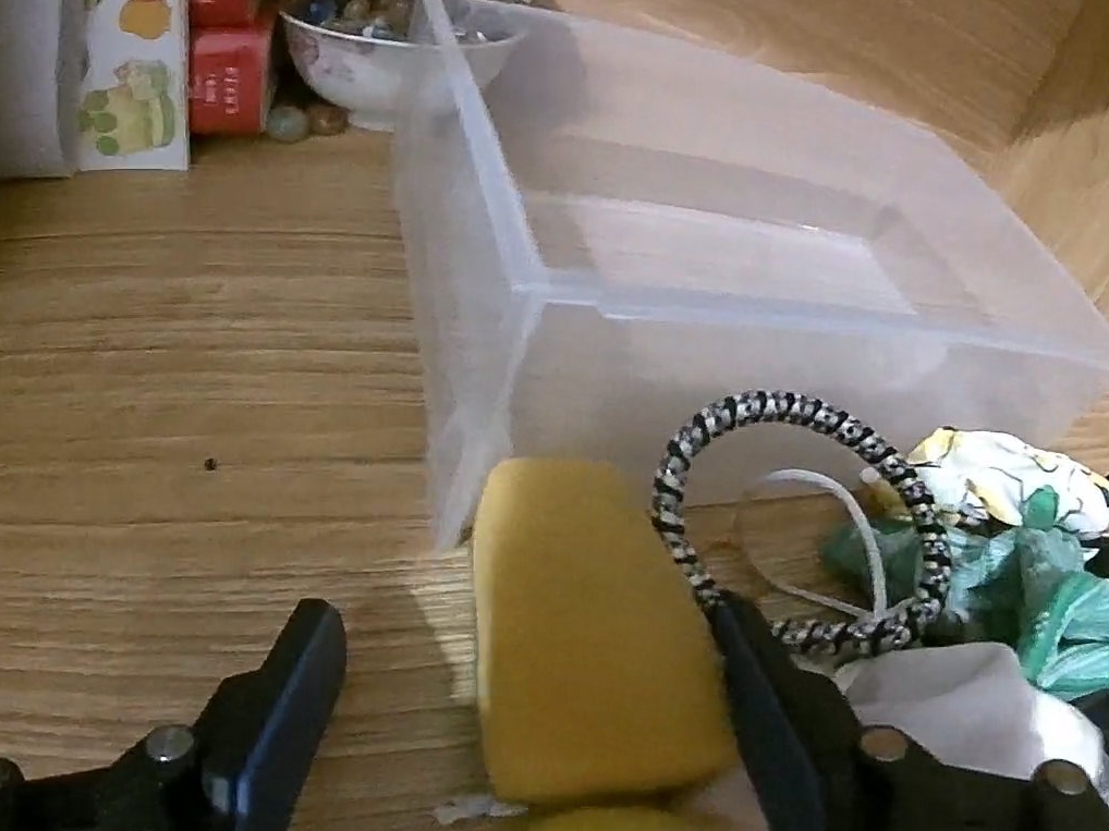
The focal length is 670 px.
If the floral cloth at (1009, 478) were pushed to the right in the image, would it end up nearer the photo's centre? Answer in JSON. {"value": "no"}
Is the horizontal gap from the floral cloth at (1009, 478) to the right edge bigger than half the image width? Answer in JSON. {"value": "no"}
